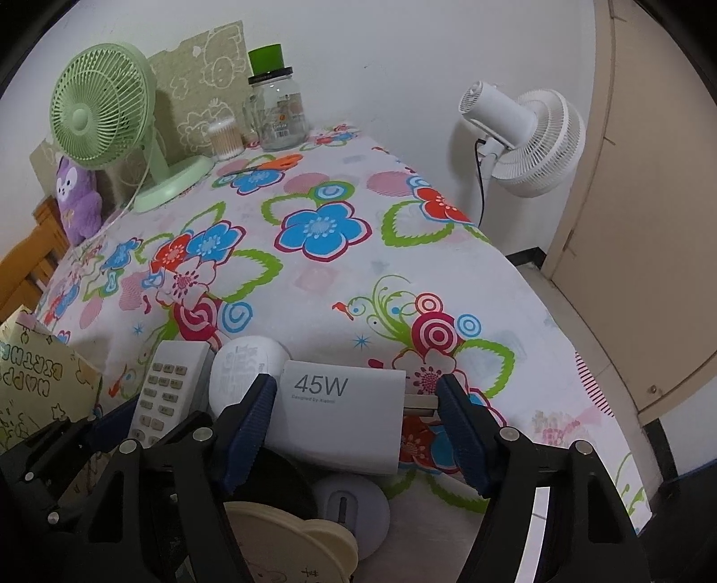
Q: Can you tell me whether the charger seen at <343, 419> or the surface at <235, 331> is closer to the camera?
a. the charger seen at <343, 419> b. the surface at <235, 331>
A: a. the charger seen at <343, 419>
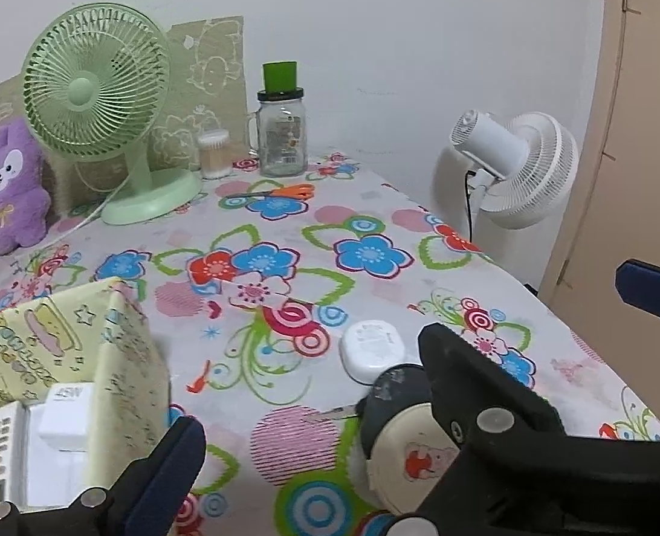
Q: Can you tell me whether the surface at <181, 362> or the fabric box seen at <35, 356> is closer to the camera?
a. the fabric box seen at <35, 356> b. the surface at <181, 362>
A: a. the fabric box seen at <35, 356>
